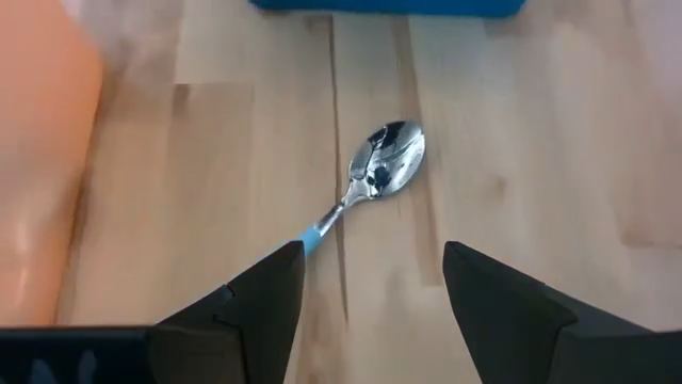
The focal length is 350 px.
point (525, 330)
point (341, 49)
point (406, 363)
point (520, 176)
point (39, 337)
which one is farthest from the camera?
point (341, 49)

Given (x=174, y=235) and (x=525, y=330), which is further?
(x=174, y=235)

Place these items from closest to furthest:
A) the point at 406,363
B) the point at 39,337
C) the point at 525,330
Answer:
the point at 39,337 < the point at 525,330 < the point at 406,363

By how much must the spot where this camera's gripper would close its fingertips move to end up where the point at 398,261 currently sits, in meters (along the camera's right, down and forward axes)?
(0.014, 0.011, 0.046)

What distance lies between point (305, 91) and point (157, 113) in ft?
0.254

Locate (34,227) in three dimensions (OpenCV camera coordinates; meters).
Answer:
(-0.132, 0.014, 0.145)

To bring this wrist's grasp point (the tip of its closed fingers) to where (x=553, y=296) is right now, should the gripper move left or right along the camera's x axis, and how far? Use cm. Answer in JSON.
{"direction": "right", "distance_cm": 3.2}

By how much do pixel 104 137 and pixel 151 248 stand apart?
0.065 m

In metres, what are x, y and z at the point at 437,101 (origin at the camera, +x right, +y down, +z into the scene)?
(0.049, -0.049, 0.180)

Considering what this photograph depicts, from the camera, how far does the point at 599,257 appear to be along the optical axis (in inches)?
6.17

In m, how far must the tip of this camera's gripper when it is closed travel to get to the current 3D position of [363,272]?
0.047

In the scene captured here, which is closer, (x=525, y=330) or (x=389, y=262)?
(x=525, y=330)

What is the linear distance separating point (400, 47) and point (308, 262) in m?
0.126

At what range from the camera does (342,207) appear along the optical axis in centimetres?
16.1

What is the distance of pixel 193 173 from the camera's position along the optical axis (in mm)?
168

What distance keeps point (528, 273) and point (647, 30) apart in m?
0.162

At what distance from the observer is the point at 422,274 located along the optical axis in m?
0.154

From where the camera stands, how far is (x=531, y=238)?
0.159 m

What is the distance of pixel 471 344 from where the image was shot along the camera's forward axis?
0.089 meters

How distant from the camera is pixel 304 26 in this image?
19.4 centimetres

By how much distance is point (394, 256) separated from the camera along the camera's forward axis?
0.512 feet

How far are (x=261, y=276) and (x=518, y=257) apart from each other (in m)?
0.126

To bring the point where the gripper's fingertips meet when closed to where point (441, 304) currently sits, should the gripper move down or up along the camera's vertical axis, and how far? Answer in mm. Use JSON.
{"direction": "down", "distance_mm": 29}

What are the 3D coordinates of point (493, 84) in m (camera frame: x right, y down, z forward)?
(0.080, -0.059, 0.183)

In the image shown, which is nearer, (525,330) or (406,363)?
(525,330)

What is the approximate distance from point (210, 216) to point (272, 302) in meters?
0.101

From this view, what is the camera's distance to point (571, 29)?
7.66 inches
